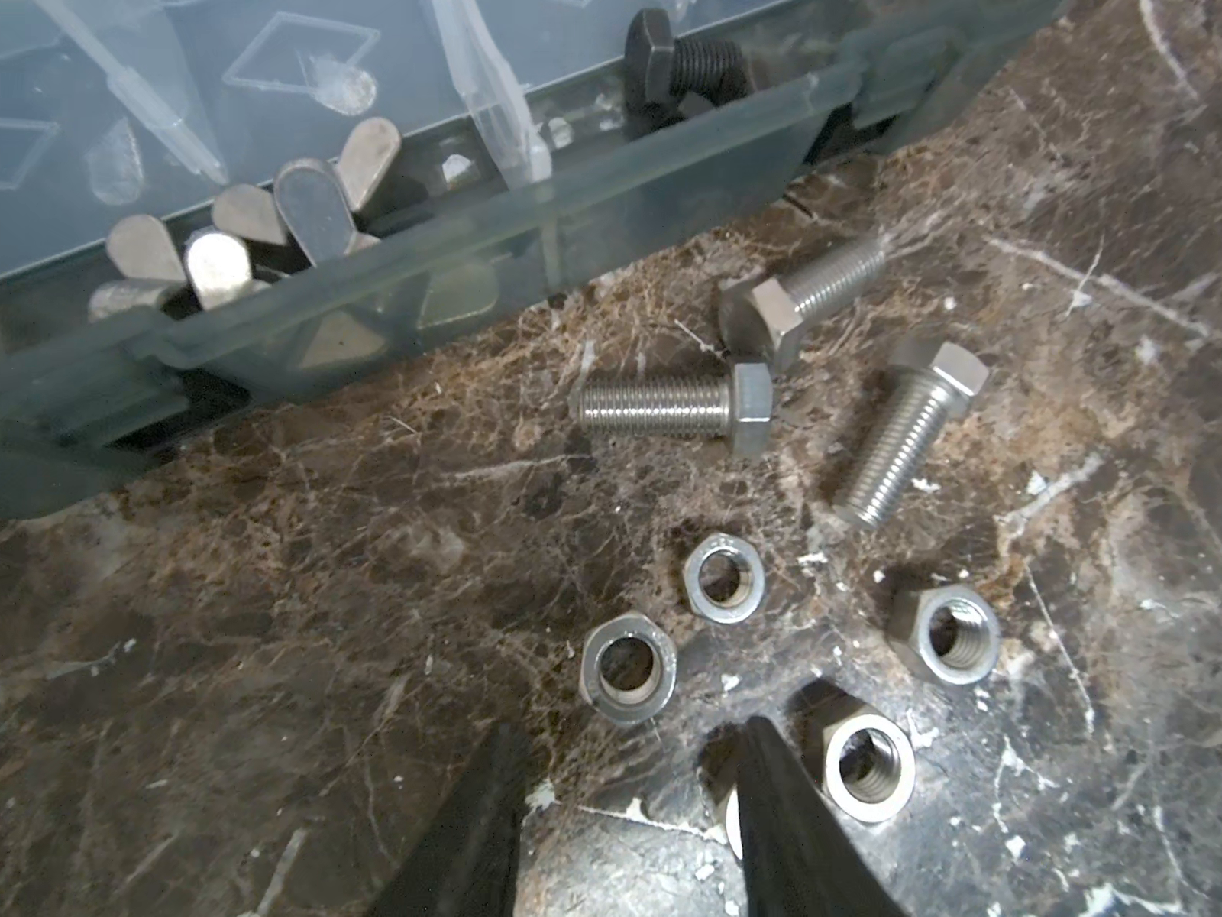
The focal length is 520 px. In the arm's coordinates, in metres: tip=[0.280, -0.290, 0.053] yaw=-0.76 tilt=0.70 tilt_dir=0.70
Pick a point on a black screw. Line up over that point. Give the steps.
Black screw: at (683, 55)
Going straight down, the gripper lands at: (619, 707)
Gap right in the image ≈ 0.018 m
Gap up in the image ≈ 0.168 m
Image right, in the arm's axes = (cos(yaw), sin(yaw)) = (cos(-0.76), sin(-0.76)) = (0.725, -0.689)
Image up, in the arm's axes = (-sin(yaw), cos(yaw)) = (0.689, 0.725)
Move = gap right · image right + gap up · image up = 0.018 · (0.725, -0.689) + 0.168 · (0.689, 0.725) = (0.129, 0.109) m
Goal = tip + move = (0.280, -0.290) + (0.129, 0.109) = (0.409, -0.181) m
Distance to move = √(0.129² + 0.109²) = 0.169 m
Lined up already (within 0.02 m)? 0.169 ≥ 0.02, so no
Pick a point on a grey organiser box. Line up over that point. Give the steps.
Grey organiser box: at (458, 238)
Going straight down, the gripper lands at: (619, 707)
Gap right in the image ≈ -0.034 m
Gap up in the image ≈ 0.091 m
Image right, in the arm's axes = (cos(yaw), sin(yaw)) = (cos(-0.76), sin(-0.76)) = (0.725, -0.689)
Image up, in the arm's axes = (-sin(yaw), cos(yaw)) = (0.689, 0.725)
Move = gap right · image right + gap up · image up = -0.034 · (0.725, -0.689) + 0.091 · (0.689, 0.725) = (0.038, 0.089) m
Goal = tip + move = (0.280, -0.290) + (0.038, 0.089) = (0.318, -0.201) m
Distance to move = √(0.038² + 0.089²) = 0.097 m
Lined up already (within 0.02 m)? 0.097 ≥ 0.02, so no
